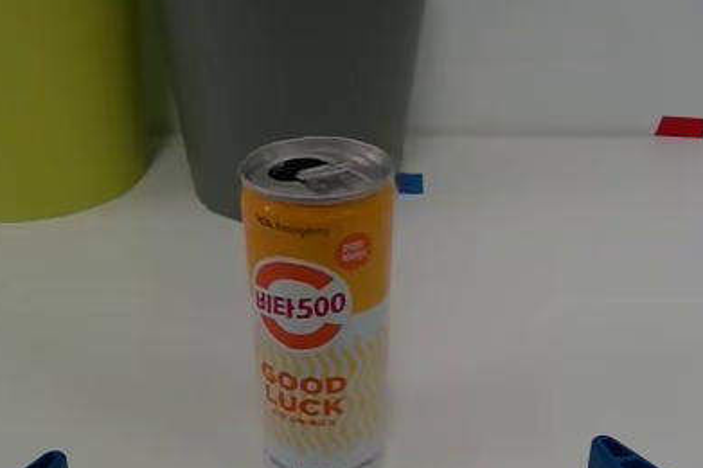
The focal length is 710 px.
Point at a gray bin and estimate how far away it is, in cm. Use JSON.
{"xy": [286, 17], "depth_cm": 40.4}
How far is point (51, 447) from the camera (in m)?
0.308
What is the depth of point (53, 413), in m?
0.327
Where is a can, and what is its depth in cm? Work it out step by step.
Pixel: (315, 314)
Opposite edges: (256, 315), (387, 315)
Apparent size = 387 − 256 = 131 px
True size ≈ 4.6 cm
Depth = focal length × true size / apparent size = 710 × 4.6 / 131 = 24.9 cm
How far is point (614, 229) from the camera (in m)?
0.479
